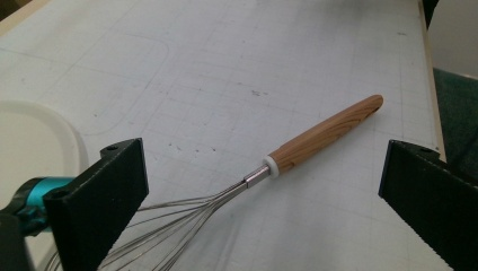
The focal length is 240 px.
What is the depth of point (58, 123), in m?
0.22
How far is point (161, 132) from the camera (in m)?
0.22
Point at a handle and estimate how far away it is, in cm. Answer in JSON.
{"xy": [320, 136], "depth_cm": 18.9}
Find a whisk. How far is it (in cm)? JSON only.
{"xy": [171, 234], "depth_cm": 17.0}
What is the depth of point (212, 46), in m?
0.29
